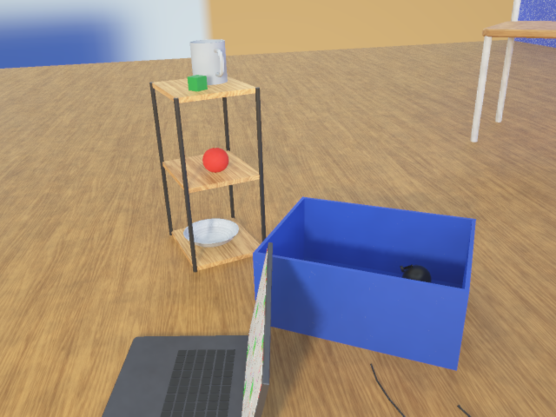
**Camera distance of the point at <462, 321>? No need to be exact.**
867 mm

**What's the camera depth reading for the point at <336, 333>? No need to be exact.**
981 mm

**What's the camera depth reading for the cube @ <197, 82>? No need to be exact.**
1114 mm

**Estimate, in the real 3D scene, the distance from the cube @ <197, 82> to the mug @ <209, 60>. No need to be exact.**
90 mm

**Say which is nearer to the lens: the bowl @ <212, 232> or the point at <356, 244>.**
the point at <356, 244>

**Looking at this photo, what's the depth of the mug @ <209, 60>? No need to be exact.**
1170 mm

